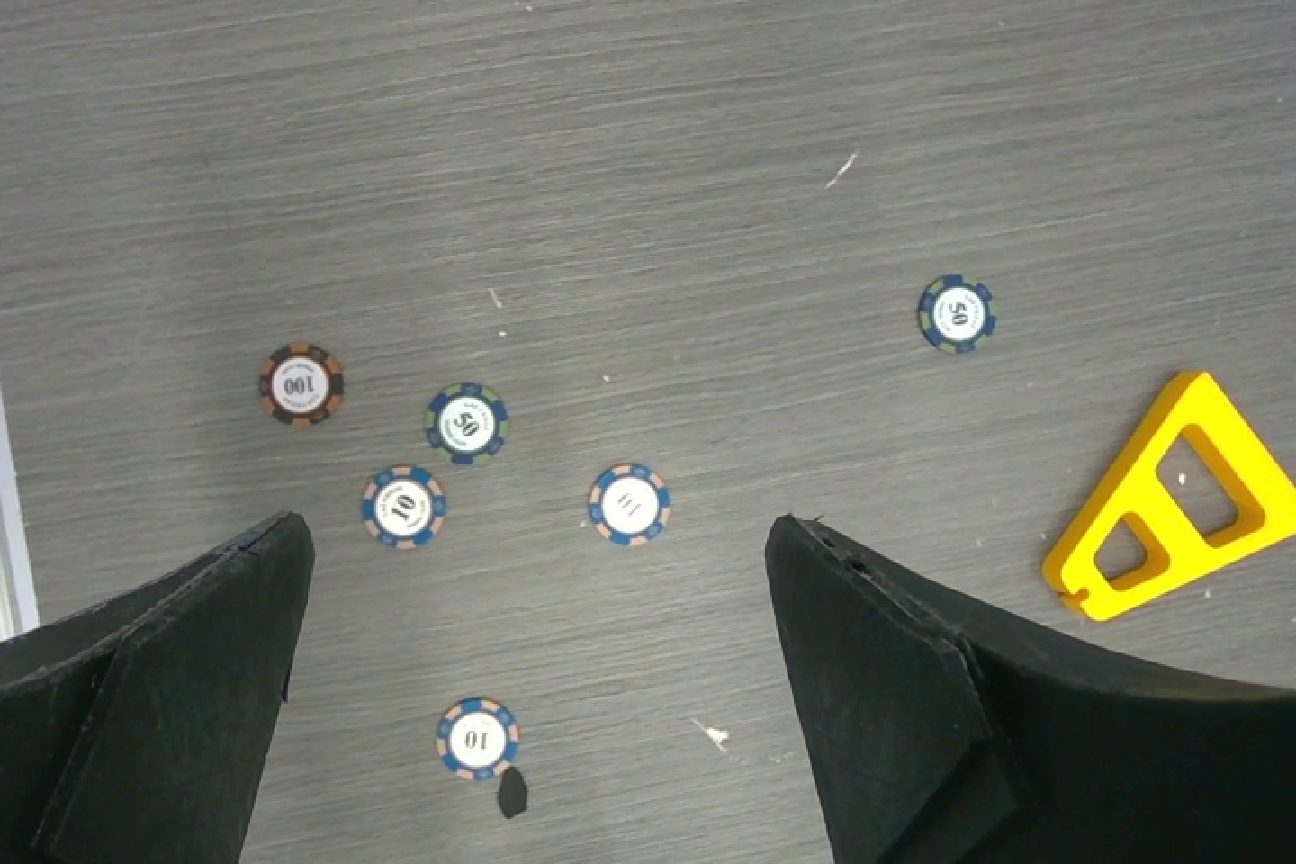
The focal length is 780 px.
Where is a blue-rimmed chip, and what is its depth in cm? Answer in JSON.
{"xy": [954, 301], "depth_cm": 39.4}
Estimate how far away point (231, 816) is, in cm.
11.0
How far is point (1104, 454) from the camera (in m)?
0.401
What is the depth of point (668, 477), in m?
0.390
